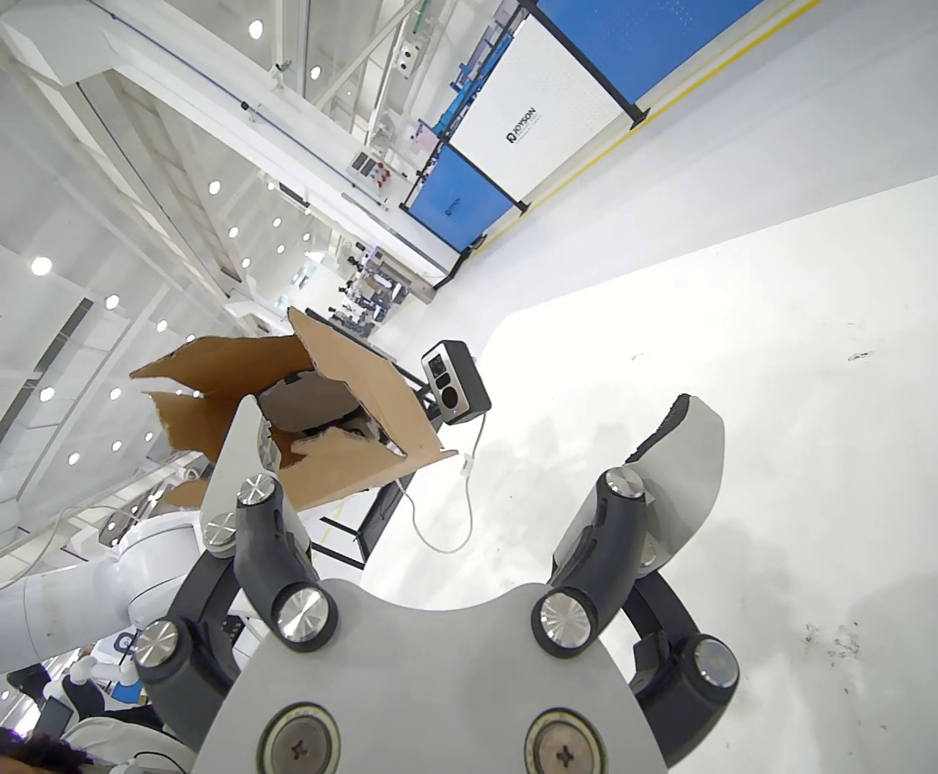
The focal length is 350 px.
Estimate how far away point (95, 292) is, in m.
3.61
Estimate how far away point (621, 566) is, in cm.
6.3
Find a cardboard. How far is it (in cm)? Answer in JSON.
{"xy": [330, 466], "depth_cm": 17.6}
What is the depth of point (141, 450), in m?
5.38
